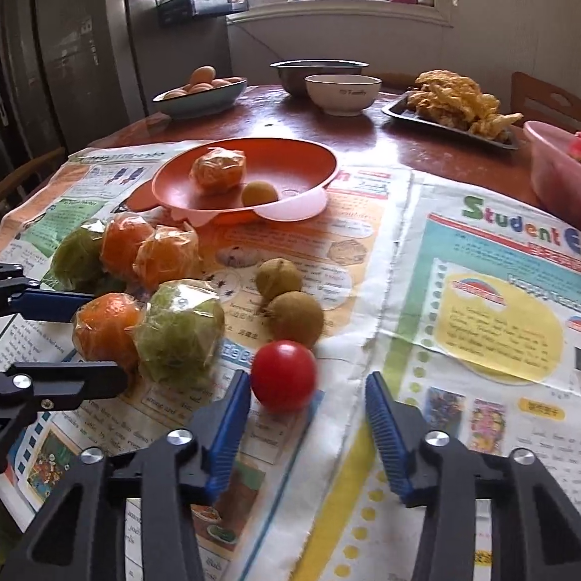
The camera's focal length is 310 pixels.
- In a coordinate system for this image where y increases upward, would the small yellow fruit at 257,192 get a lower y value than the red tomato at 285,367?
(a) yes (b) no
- b
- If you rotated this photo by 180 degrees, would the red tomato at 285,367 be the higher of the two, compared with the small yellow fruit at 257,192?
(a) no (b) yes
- b
